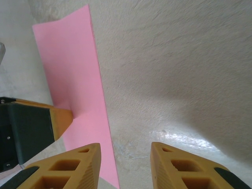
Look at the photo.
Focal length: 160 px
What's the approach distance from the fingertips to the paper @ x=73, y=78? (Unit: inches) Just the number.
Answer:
4.0
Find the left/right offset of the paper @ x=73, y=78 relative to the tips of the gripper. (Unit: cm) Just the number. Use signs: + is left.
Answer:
+6.3
